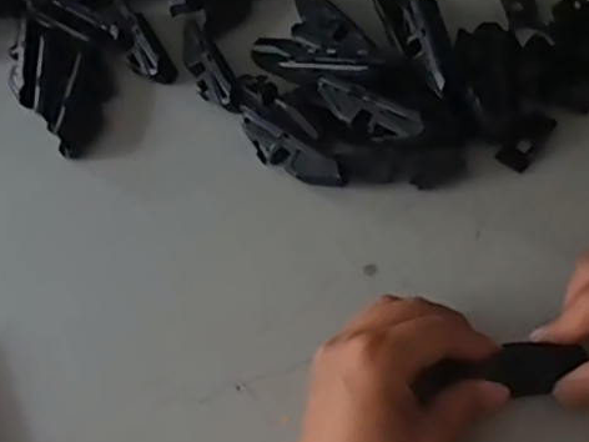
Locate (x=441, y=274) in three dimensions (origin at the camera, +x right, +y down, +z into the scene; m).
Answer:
(0.078, 0.028, 0.388)

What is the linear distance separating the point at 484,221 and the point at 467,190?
0.02 metres

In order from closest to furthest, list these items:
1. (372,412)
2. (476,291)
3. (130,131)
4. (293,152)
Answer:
(372,412), (476,291), (293,152), (130,131)

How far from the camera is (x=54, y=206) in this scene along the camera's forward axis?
45.1 cm

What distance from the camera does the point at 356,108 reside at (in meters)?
0.40

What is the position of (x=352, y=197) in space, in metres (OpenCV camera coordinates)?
(0.033, -0.013, 0.420)

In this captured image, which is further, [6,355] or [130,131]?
[130,131]

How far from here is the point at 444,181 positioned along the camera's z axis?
1.338ft

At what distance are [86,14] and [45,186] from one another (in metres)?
0.12

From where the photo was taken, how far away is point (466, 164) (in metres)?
0.41

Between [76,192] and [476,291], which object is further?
[76,192]

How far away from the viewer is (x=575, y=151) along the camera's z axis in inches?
16.01

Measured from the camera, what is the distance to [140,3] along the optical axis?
1.671 ft

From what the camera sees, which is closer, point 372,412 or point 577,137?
point 372,412

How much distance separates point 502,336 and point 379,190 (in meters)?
0.11

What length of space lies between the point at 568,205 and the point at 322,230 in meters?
0.14

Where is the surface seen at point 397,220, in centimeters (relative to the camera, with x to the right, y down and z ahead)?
(5.7, 0.0, 40.6)

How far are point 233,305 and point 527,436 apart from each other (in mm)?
162

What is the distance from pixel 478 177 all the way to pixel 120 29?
9.78 inches

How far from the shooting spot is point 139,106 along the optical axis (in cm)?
47.3

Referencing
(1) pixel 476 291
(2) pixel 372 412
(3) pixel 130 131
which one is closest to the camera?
(2) pixel 372 412

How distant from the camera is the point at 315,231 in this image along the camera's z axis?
41.9cm

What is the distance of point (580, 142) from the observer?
1.343 ft
